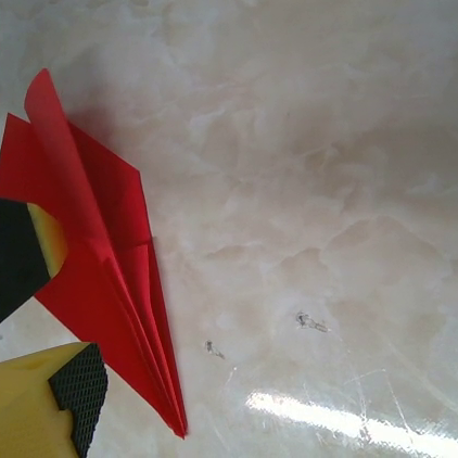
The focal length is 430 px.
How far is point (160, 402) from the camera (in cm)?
21.4
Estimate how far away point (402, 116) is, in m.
0.16
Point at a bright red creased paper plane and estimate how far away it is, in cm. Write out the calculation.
Position in the image: (105, 292)
Endpoints: (26, 94), (173, 431)
Size in pixels = sqrt((173 - 26)^2 + (431 - 94)^2) = 368 px
Actual size ≈ 21.3 cm
Distance = focal length * actual size / size in pixels = 430 * 21.3 / 368 = 24.9 cm
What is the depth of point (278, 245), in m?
0.19
